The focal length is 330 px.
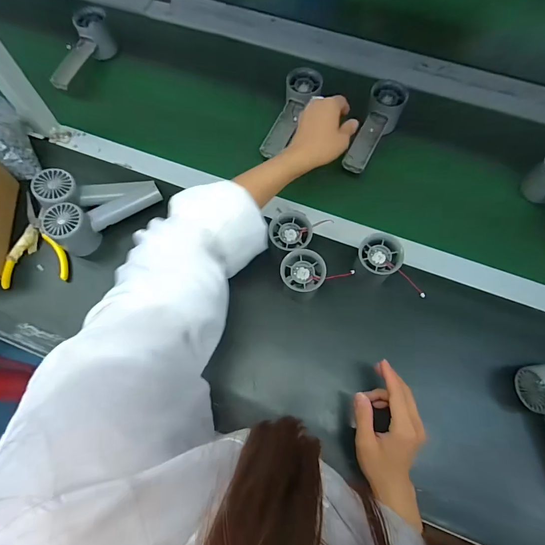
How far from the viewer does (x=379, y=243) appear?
0.436 m

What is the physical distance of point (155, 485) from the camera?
5.58 inches

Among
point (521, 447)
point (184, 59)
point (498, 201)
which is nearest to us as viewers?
point (521, 447)

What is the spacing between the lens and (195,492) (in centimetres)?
14.9

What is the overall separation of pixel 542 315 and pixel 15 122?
2.678 feet

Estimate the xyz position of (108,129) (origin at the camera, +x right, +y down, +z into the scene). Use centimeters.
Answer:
(-34.6, -29.7, 73.4)

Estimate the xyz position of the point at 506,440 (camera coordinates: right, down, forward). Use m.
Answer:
(0.280, 0.203, 0.374)

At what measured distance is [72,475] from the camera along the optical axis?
0.436ft

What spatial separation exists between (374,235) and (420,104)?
364mm

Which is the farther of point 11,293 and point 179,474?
point 11,293

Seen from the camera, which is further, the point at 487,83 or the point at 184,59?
the point at 184,59

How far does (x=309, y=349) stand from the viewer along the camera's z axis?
46.7cm

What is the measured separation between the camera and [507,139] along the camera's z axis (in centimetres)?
54.2

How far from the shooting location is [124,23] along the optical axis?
25.97 inches

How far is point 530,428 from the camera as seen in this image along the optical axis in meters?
0.378

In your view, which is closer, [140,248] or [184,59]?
[140,248]

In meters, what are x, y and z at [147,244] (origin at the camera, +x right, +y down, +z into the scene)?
(-0.126, -0.026, 0.336)

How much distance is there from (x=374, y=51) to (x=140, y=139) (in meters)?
0.521

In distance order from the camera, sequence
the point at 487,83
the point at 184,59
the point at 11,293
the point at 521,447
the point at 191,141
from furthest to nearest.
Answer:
the point at 191,141 → the point at 184,59 → the point at 487,83 → the point at 11,293 → the point at 521,447

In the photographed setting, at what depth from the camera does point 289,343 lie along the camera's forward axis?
0.478 meters

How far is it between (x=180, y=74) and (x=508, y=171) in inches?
25.98

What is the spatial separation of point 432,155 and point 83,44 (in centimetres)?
66.0

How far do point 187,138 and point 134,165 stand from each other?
0.306m
